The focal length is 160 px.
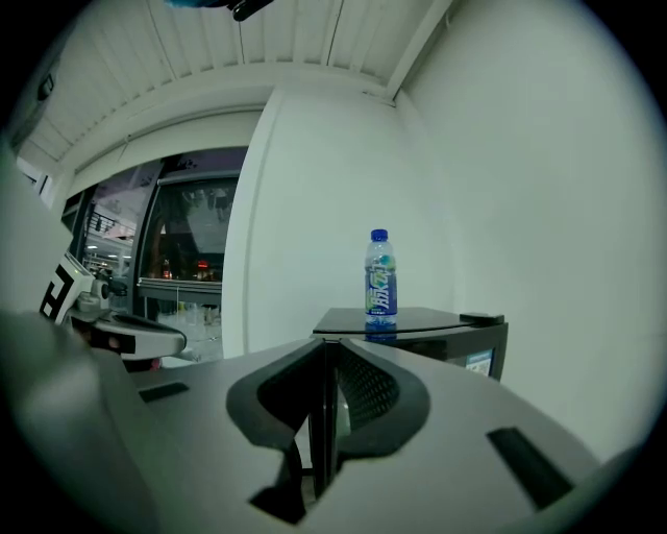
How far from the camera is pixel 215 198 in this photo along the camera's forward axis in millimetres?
889

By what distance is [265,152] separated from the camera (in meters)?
0.693

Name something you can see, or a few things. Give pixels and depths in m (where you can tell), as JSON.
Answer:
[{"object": "fridge", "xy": [460, 340]}, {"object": "bottle", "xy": [379, 280], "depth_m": 0.317}]

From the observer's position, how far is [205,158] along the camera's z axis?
844 millimetres

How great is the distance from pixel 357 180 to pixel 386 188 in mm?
160

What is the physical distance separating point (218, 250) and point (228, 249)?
0.400 m

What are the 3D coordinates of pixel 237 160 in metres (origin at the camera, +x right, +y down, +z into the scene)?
(-0.684, -0.723, 0.882)

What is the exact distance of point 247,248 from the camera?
607 mm

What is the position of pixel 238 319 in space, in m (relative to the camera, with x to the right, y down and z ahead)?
(-0.382, 0.224, 0.546)

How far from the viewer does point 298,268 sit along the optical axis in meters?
0.637

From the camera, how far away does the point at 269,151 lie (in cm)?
70.6

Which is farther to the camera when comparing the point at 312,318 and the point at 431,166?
the point at 431,166

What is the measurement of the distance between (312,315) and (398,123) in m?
1.460

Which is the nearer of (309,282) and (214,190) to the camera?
(309,282)

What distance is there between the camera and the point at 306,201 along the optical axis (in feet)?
2.269

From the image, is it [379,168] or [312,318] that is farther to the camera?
[379,168]

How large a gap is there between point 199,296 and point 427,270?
1271 millimetres

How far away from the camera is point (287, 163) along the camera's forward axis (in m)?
0.710
